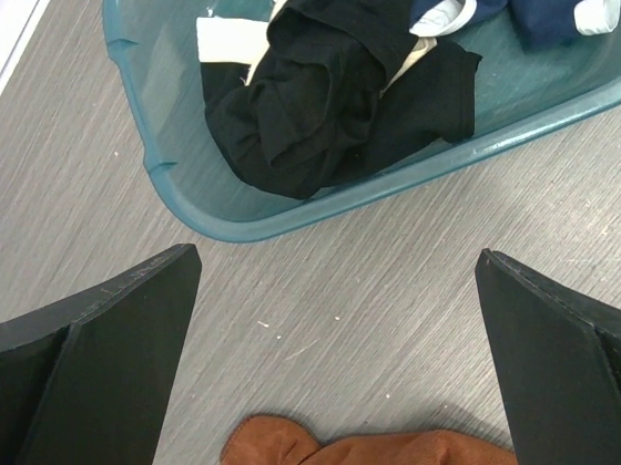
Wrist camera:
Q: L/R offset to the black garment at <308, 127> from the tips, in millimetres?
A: 17 millimetres to the left
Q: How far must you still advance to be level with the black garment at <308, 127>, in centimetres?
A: 13.1 centimetres
